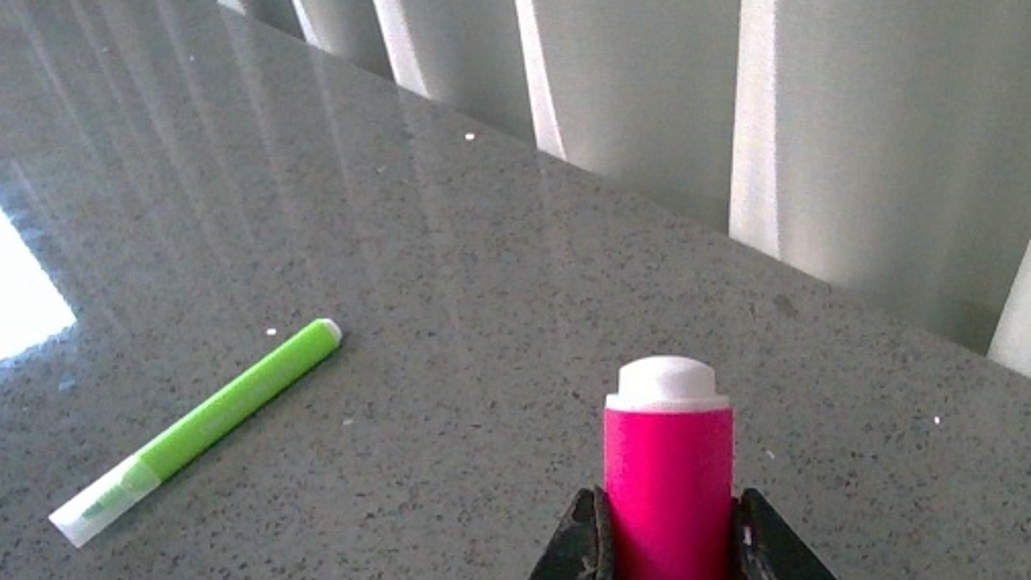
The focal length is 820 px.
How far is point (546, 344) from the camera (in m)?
0.371
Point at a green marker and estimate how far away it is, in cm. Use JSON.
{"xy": [94, 509], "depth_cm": 31.0}
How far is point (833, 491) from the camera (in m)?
0.301
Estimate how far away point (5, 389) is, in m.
0.389
